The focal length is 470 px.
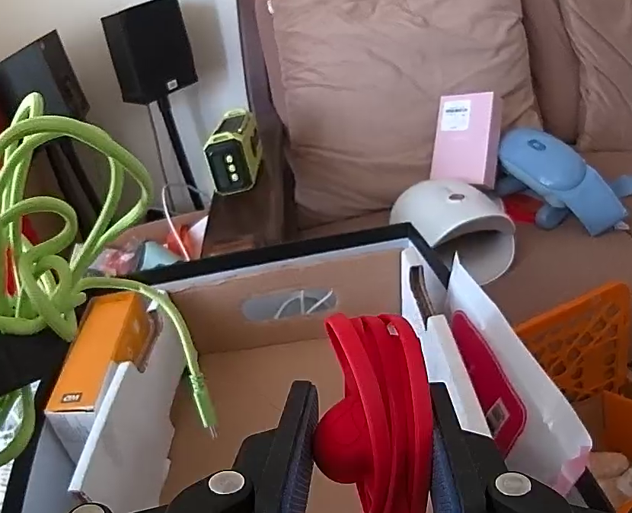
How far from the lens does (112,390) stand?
0.231 meters

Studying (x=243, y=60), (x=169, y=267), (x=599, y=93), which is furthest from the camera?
(x=243, y=60)

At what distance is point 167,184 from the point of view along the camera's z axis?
1.190m

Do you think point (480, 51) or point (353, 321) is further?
point (480, 51)

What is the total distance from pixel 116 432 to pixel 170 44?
3.002 feet

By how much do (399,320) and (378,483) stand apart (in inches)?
1.55

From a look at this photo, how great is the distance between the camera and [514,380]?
0.696ft

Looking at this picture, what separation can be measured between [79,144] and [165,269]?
81.6cm

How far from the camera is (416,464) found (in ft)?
0.304

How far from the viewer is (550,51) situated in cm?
90.5

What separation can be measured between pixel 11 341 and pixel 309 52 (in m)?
0.838

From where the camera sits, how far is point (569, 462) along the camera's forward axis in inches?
6.42

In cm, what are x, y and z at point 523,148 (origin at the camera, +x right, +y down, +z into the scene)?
(34.8, -18.8, 72.8)

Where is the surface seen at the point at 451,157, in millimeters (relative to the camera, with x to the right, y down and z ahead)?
(235, -177, 792)

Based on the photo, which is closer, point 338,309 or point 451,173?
point 338,309

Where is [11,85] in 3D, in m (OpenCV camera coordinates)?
(-0.638, -0.353, 0.777)

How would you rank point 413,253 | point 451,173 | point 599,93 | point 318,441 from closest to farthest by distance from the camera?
point 318,441 < point 413,253 < point 451,173 < point 599,93

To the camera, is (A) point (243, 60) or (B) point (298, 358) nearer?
(B) point (298, 358)

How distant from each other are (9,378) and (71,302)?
0.035 m

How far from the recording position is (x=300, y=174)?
2.851 ft

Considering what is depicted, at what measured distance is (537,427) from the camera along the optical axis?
0.625 ft

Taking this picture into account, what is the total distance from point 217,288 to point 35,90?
2.597 ft

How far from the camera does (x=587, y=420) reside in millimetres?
560
